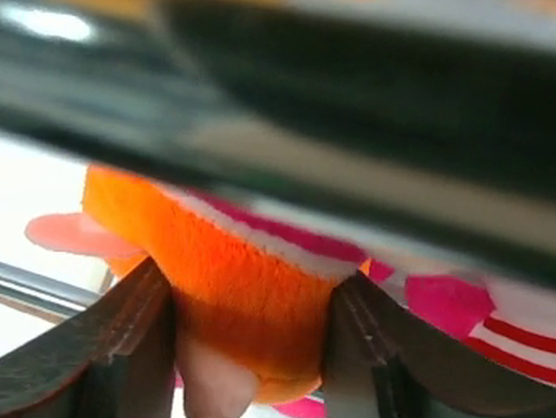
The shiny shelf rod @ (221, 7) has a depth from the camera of 2.6 inches.
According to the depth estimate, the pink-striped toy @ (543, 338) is 10.6 inches from the camera.
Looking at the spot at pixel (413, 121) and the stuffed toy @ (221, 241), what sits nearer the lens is the spot at pixel (413, 121).
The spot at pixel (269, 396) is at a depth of 5.3 inches.
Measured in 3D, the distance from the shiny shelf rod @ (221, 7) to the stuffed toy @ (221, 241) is 2.3 inches.
